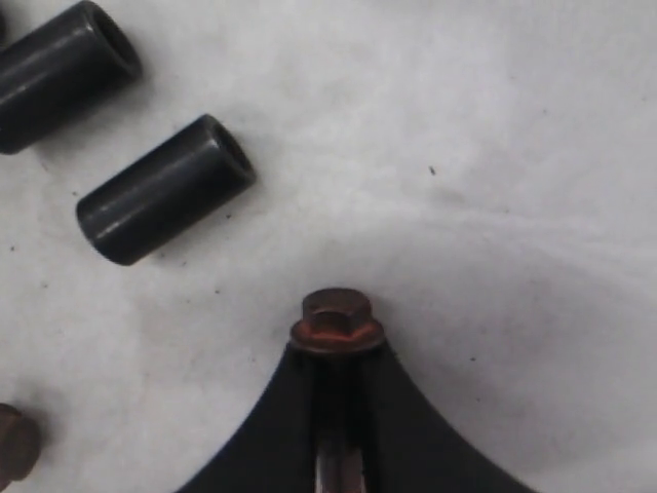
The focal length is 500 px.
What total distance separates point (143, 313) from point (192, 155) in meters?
0.043

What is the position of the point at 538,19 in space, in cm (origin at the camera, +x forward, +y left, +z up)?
(10.4, -4.2, 4.2)

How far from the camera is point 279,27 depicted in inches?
4.19

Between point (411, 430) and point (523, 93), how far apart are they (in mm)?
71

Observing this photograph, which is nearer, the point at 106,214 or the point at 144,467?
the point at 106,214

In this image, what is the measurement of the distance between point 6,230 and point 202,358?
53mm

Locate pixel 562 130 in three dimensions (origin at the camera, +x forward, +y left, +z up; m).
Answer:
(0.107, -0.049, 0.020)

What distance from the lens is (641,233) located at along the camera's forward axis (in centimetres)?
11.0

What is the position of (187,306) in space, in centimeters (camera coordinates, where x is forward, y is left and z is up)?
(11.6, 3.3, -1.9)

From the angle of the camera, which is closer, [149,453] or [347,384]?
[347,384]

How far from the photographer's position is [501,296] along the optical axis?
0.370 feet

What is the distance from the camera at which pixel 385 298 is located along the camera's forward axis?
114 millimetres

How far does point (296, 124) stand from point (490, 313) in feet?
0.198

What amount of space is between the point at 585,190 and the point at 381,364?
57 millimetres

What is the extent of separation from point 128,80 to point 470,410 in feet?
0.341

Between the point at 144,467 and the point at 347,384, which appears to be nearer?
the point at 347,384

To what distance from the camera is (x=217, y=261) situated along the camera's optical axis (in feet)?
0.374

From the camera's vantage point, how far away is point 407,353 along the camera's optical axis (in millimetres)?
116

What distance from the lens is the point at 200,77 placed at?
108mm

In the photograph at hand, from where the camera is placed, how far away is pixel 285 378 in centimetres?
9.7

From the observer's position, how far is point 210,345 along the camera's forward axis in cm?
11.7
